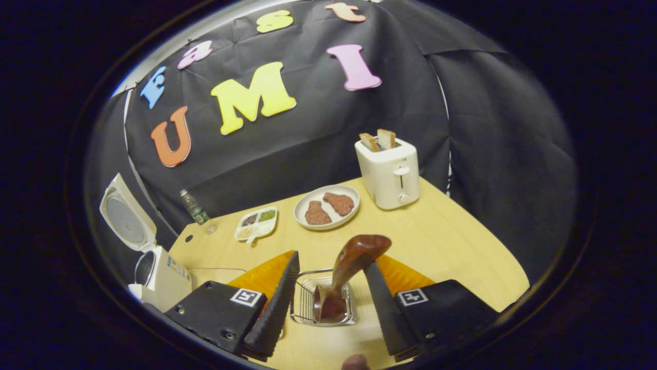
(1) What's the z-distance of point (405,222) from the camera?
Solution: 355 mm.
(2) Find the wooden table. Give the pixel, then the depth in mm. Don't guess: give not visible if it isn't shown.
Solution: (451,246), 242 mm
